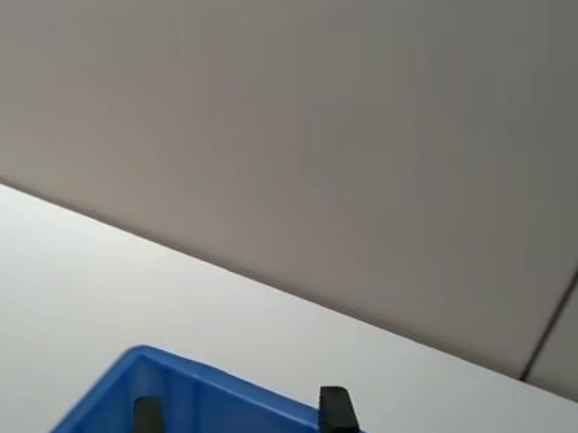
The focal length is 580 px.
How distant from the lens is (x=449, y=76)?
16.22 inches

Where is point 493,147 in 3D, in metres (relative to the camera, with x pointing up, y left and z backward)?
(0.047, -0.140, -0.419)

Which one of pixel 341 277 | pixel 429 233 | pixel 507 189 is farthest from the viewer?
pixel 341 277

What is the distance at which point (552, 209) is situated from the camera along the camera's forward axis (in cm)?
42.0

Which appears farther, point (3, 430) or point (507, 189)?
point (507, 189)

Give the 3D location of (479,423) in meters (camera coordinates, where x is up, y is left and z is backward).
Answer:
(-0.155, -0.141, -0.433)

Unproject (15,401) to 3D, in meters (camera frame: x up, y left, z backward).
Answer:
(-0.135, 0.200, -0.393)

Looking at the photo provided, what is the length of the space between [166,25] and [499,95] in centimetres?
26.5

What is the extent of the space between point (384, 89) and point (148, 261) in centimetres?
27.1

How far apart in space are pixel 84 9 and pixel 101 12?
1.9cm

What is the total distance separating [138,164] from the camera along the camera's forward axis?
1.839ft

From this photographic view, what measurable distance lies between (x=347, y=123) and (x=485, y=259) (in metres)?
0.147

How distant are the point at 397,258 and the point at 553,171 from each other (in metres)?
0.133

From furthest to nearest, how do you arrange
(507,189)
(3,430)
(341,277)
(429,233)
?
(341,277) > (429,233) > (507,189) > (3,430)

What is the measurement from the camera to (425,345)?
0.508 m

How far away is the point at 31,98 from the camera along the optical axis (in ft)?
1.897

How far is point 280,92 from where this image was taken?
469 mm

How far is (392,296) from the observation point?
1.653 feet

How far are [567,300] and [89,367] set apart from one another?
0.363 m

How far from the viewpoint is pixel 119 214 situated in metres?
0.599

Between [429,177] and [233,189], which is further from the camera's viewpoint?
[233,189]

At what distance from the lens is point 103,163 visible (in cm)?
57.8

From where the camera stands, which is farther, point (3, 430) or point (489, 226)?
point (489, 226)
